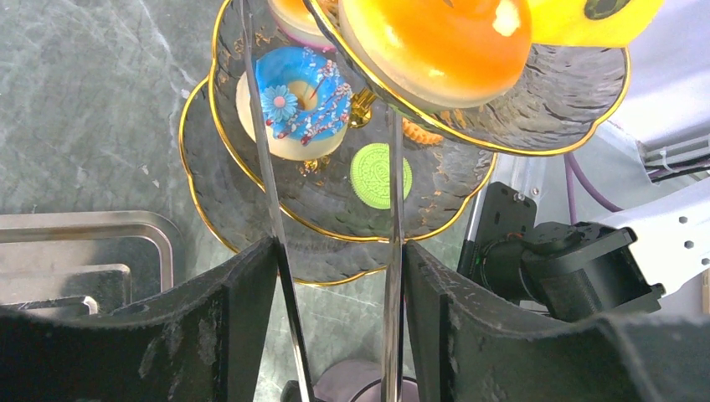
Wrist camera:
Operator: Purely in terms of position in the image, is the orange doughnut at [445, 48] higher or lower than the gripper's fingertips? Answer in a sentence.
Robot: The orange doughnut at [445, 48] is higher in the image.
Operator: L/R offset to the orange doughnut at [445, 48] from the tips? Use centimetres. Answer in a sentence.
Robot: Compared with the fingertips, the orange doughnut at [445, 48] sits off to the side by 3 centimetres right.
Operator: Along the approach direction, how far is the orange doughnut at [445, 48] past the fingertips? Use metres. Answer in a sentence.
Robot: Moving straight along its axis, the tool tip reaches the level of the orange doughnut at [445, 48] after 0.02 metres.
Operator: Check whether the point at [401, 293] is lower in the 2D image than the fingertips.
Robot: Yes.
